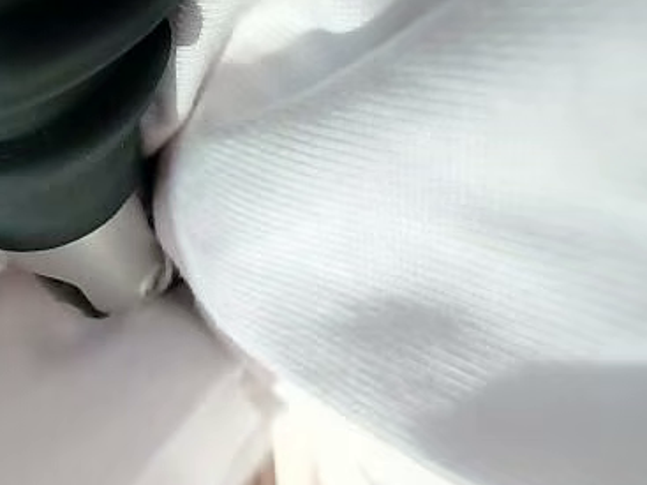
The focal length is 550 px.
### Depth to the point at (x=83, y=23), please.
0.061 m

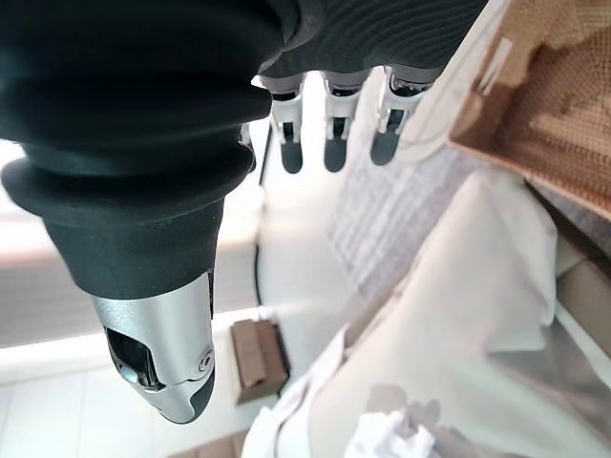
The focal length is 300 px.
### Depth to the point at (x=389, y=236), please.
1.043 m

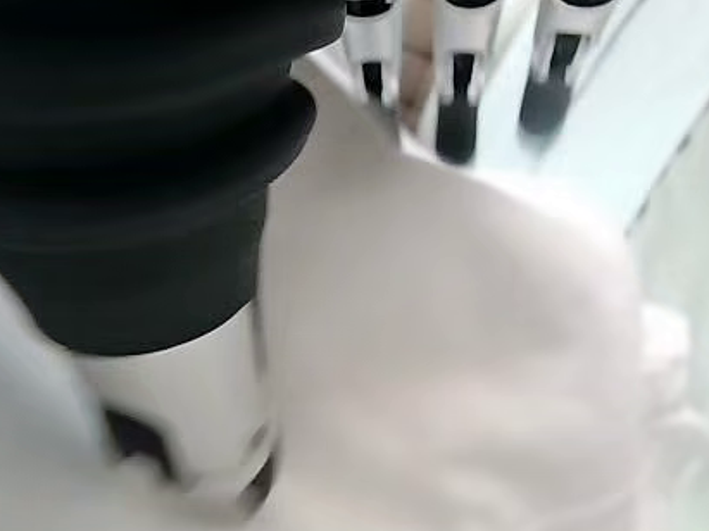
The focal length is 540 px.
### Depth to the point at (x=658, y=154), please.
0.620 m

